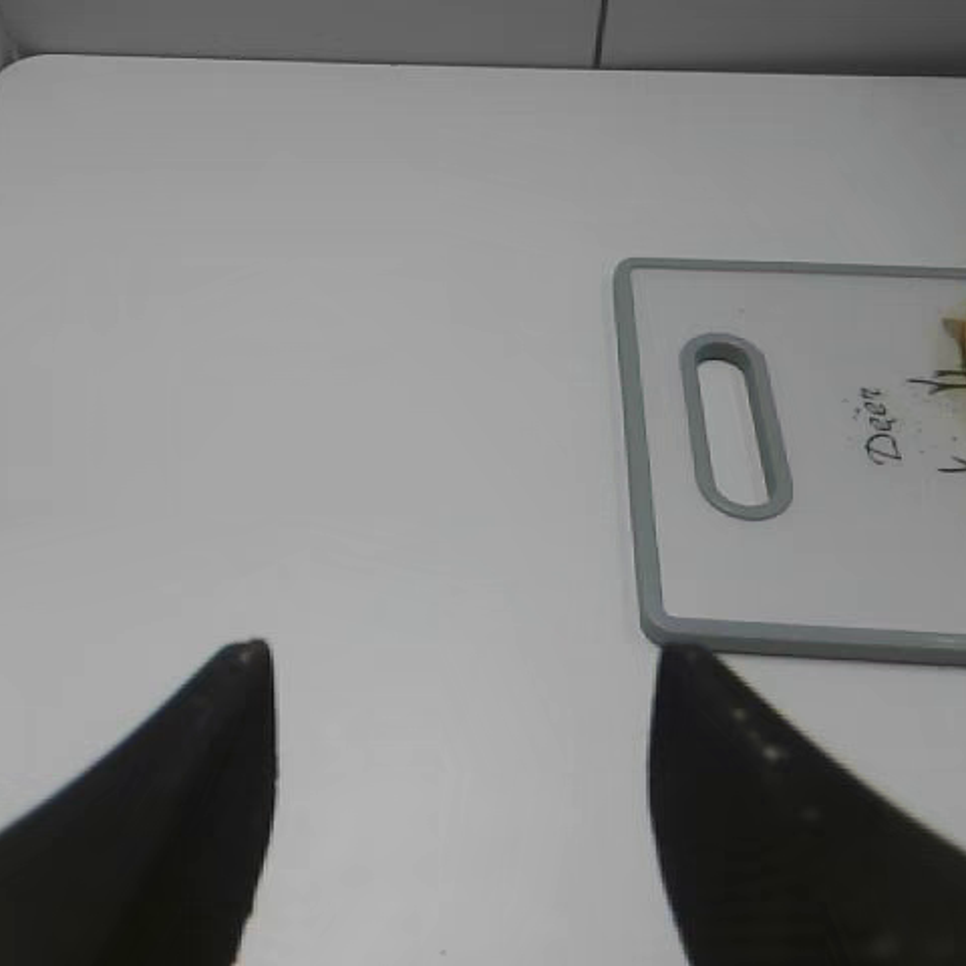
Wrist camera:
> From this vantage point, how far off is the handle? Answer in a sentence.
The distance between the lens and the handle is 0.478 m.
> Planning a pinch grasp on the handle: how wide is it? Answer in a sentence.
In reality, the handle is 0.041 m wide.
